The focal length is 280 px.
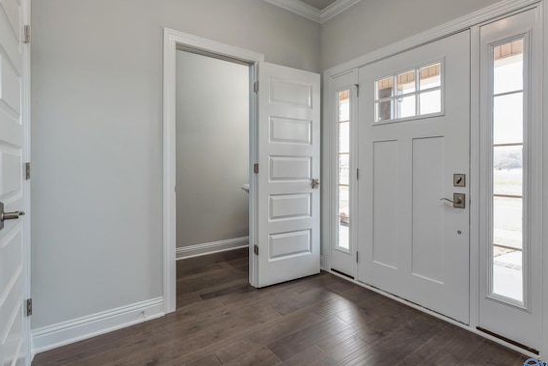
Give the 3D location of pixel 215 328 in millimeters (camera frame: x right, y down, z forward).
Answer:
(-416, 1035, 2057)

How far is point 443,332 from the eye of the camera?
200 cm

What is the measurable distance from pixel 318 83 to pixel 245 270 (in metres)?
2.20

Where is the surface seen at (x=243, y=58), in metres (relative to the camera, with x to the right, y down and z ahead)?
(-0.28, -1.16, 2.59)

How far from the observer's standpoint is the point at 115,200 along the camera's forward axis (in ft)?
6.72

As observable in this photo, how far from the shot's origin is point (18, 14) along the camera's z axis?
1465 millimetres

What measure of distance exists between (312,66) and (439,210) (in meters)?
1.96

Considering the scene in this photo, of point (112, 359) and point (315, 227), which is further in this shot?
point (315, 227)

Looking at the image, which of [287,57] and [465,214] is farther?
[287,57]

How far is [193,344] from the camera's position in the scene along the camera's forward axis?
6.17 feet

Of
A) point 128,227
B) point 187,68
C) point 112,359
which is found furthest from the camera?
point 187,68

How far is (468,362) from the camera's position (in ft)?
5.61

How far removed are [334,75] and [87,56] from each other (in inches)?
86.9

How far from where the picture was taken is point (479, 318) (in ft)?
6.49

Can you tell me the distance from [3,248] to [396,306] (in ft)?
8.32

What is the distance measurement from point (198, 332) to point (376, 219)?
175cm

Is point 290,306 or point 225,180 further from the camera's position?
point 225,180

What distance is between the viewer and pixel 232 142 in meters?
4.05

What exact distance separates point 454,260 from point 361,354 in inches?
38.7

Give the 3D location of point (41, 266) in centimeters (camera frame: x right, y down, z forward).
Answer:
(-148, 53, 182)

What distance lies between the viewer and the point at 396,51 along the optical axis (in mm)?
2388

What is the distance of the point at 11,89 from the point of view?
131 cm

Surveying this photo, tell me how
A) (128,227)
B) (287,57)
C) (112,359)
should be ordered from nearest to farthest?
(112,359)
(128,227)
(287,57)
